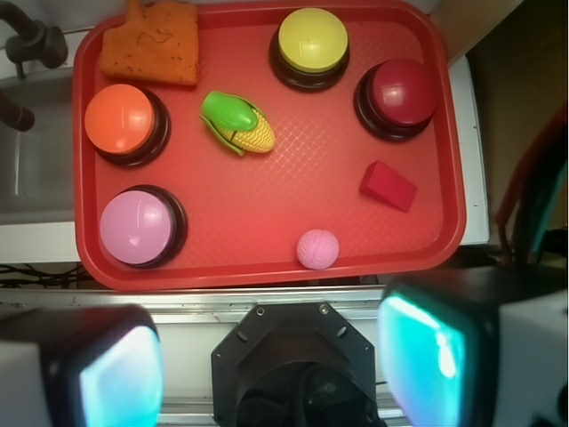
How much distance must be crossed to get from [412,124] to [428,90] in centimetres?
4.0

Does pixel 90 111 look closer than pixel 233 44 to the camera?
Yes

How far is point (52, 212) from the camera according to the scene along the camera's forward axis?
307mm

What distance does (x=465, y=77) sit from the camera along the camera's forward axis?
0.33m

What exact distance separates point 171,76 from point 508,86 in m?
0.36

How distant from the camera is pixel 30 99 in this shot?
0.31 meters

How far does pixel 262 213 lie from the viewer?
31.0cm

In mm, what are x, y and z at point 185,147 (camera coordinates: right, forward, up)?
(-90, 310, 75)

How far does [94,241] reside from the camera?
0.988 ft

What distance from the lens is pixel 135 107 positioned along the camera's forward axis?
278 mm

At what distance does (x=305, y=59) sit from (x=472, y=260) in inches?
11.35

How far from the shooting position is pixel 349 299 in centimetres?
29.3

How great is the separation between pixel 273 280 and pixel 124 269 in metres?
0.16

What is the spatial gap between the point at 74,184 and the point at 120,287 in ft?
0.39

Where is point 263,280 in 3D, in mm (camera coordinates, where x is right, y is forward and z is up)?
(-7, 296, -63)

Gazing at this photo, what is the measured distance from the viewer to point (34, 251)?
0.991ft

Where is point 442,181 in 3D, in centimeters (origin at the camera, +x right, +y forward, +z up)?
(19.2, 31.9, 4.1)

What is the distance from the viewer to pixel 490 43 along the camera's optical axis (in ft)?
1.00

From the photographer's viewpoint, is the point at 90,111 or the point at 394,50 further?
the point at 394,50

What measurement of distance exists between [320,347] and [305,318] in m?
0.04
